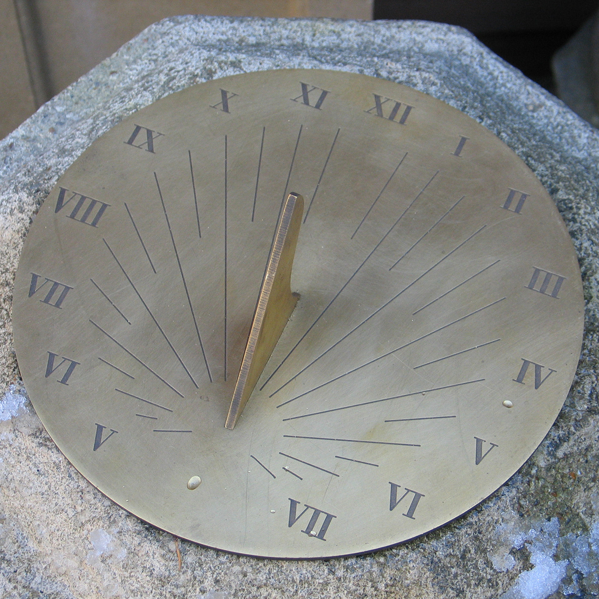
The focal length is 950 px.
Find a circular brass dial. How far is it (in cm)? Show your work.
Position in the image: (353, 342)
Edges: (13, 313), (579, 313)
Span in pixels = 579 − 13 = 566 px
Actual span ≈ 25.0 cm
Distance = focal length × actual span ÷ span in pixels = 950 × 25.0 ÷ 566 = 42.0 cm
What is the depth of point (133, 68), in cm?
50.4
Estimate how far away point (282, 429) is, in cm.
40.0
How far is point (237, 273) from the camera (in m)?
0.428
